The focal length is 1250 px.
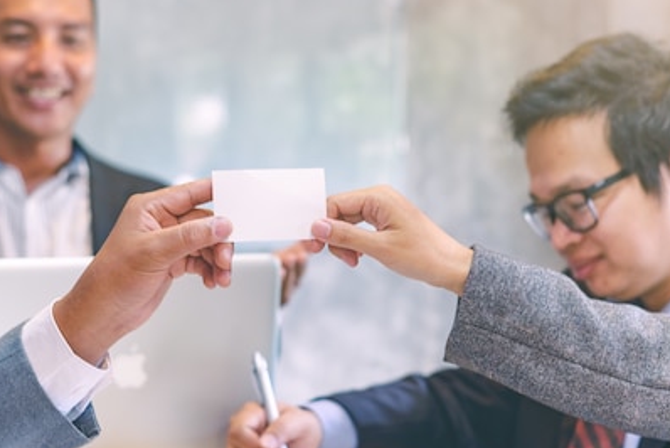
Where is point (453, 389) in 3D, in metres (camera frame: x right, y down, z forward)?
(0.20, 0.28, 2.09)

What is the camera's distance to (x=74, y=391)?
1.38m

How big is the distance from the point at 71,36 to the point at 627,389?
6.12ft

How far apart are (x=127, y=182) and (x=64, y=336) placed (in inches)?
58.1

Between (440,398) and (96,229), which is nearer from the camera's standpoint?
(440,398)

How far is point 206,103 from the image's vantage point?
146 inches

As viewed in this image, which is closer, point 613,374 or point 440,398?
point 613,374

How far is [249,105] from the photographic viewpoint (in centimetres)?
374

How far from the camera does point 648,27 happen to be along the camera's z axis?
3860mm

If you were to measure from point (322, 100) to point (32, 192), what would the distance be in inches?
48.7

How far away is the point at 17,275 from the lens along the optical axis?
1.71 meters

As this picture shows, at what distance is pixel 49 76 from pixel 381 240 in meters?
1.62

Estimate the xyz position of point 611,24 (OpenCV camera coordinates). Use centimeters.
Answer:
(91, -65, 408)

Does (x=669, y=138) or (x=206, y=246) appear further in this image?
(x=669, y=138)

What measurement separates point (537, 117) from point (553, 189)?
0.40 feet

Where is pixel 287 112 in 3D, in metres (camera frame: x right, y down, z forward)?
(-0.15, -0.34, 3.78)

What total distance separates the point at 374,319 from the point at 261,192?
103 inches

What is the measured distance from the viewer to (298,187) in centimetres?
138

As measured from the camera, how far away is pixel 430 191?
3.97 meters

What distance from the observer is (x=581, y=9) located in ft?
13.6

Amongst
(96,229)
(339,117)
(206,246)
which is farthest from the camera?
(339,117)

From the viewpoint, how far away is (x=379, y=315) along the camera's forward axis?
3.95 meters

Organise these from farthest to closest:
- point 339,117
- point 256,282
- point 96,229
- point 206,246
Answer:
point 339,117 > point 96,229 > point 256,282 > point 206,246
